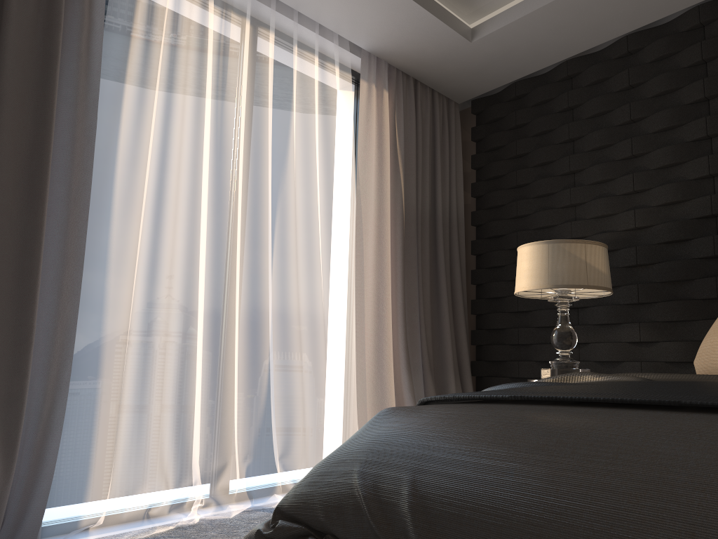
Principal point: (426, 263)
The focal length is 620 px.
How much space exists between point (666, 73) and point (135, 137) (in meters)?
2.59

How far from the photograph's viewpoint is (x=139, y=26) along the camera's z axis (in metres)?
2.62

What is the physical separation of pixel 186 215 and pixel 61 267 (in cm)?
60

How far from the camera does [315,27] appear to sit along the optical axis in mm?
3389

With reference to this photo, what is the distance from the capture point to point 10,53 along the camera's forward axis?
211 cm

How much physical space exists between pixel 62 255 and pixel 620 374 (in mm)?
1925

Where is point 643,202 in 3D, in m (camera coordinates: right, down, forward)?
(1.15, -0.32, 3.28)

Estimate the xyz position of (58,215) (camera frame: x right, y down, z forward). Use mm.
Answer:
(-1315, -172, 2203)

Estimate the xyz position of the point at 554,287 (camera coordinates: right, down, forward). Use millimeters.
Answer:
(571, 108, 2764)

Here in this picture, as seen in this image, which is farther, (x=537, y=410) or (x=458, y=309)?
(x=458, y=309)

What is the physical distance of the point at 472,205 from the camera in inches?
169

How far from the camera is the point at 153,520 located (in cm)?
244

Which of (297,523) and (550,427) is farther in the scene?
(297,523)

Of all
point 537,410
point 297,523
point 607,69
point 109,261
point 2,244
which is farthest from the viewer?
point 607,69

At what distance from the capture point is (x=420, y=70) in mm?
3900

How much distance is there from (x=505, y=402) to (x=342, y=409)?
213 cm

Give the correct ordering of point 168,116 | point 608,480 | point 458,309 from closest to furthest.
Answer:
point 608,480
point 168,116
point 458,309

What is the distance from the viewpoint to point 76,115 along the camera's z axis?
229 cm

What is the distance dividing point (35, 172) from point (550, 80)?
285 centimetres

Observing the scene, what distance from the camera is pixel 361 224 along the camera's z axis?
11.5 ft

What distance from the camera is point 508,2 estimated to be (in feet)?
11.4

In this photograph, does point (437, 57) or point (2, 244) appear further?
point (437, 57)

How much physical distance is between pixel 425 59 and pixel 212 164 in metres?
1.55
